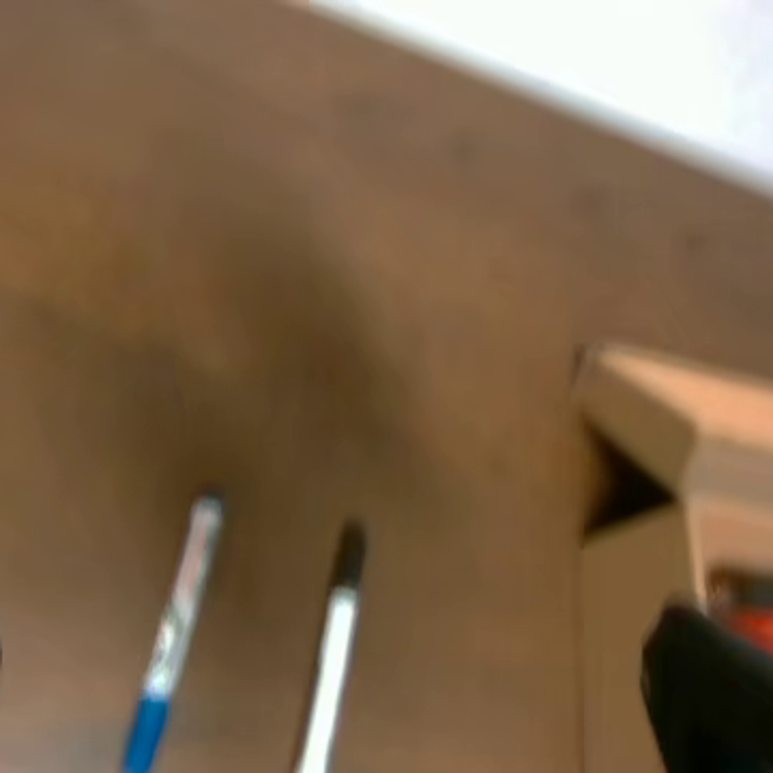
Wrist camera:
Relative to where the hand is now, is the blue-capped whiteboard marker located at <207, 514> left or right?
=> left
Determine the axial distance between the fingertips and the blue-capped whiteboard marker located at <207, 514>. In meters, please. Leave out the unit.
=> 0.235
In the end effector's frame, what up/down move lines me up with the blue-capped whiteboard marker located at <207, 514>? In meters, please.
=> down by 0.153
